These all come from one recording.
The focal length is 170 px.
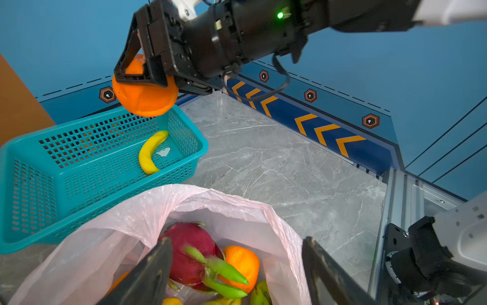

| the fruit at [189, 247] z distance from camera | 26.7 centimeters |
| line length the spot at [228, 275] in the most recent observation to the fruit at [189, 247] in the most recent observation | 7.3 centimeters |
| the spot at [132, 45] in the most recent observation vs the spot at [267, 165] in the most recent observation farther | the spot at [267, 165] in the most recent observation |
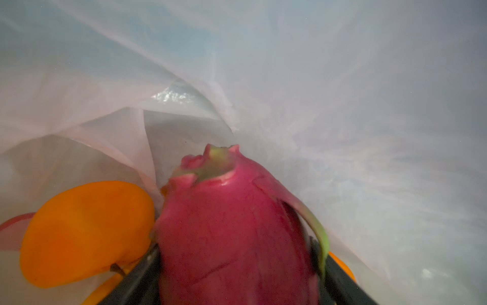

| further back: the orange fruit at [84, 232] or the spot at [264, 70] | the spot at [264, 70] |
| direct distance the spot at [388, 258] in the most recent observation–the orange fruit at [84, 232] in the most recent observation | 29.5 centimeters |
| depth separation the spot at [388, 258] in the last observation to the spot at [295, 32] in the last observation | 4.6 centimeters |
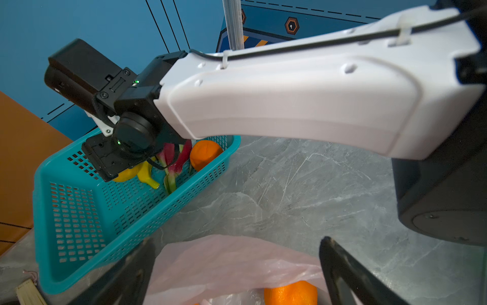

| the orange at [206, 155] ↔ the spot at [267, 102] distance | 26.4 centimeters |
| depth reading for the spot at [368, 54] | 8.3 centimeters |
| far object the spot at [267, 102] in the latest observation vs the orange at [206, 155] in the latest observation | the orange at [206, 155] in the latest observation |
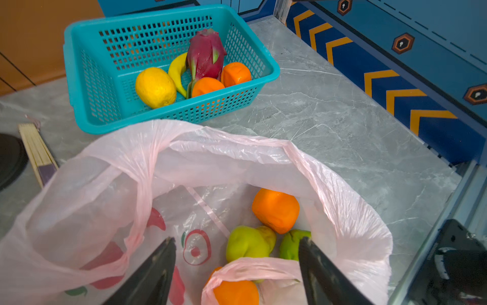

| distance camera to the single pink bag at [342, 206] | 18.0 centimeters |
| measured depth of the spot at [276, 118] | 42.2 centimeters |
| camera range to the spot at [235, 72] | 37.9 centimeters |
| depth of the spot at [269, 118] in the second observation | 21.1 centimeters |
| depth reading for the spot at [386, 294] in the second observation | 19.0 centimeters |
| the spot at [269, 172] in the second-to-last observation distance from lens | 38.9 centimeters |
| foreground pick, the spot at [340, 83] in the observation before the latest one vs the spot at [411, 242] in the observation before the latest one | the spot at [340, 83] in the observation before the latest one |
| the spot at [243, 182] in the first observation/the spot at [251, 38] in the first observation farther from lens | the spot at [243, 182] in the first observation |
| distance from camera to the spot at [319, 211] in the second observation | 19.7 centimeters |
